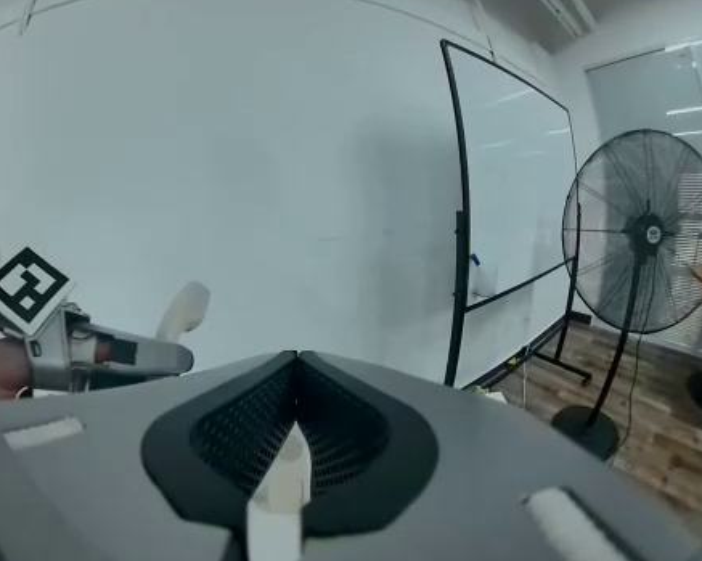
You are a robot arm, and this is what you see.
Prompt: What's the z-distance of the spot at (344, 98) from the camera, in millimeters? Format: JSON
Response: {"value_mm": 740}

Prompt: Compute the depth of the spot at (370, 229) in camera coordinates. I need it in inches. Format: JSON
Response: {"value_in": 35.8}

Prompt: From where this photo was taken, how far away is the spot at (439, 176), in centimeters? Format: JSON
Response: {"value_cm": 101.2}

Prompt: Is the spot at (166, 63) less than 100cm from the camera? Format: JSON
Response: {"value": true}

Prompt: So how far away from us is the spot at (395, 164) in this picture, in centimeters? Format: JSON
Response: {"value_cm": 89.9}

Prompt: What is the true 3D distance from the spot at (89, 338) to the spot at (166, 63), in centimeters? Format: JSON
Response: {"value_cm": 88.5}

